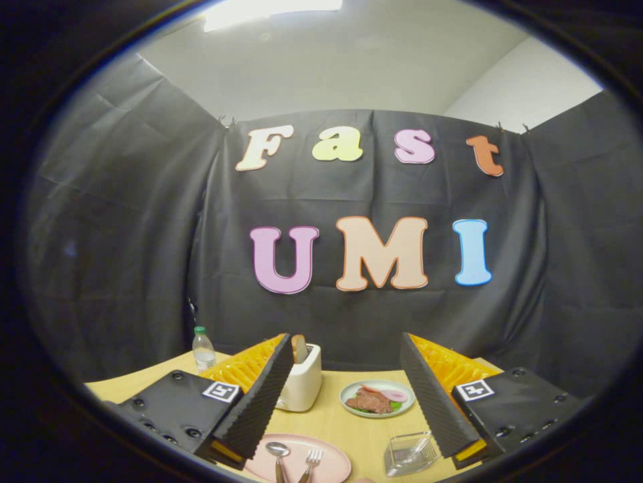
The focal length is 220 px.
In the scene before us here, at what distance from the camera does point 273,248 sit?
87.1 cm

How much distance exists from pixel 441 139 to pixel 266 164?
2.809 feet

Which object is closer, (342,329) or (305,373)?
(305,373)

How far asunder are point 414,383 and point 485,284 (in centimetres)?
82.1

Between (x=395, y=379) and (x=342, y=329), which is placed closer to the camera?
(x=395, y=379)

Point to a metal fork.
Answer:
(313, 461)

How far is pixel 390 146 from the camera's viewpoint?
87.4 centimetres

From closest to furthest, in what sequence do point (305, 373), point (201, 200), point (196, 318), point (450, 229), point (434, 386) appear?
1. point (434, 386)
2. point (305, 373)
3. point (450, 229)
4. point (196, 318)
5. point (201, 200)

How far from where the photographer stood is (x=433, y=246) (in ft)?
2.469

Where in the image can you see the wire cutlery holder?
(411, 453)

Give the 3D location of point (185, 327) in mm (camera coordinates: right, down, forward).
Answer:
(-677, 456, 834)

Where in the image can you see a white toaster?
(302, 379)

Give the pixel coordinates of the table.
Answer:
(347, 429)

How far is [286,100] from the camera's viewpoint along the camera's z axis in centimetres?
181.0

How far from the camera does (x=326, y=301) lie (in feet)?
2.597

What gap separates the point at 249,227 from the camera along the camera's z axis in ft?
3.005

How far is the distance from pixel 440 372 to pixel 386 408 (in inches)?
17.82

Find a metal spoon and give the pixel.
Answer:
(278, 451)

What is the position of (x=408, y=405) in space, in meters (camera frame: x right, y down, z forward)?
(0.198, 0.470, 0.362)

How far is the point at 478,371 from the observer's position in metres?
0.067

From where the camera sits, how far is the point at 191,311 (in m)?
0.873

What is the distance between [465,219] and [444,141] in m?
0.469

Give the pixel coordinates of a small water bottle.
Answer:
[203, 350]
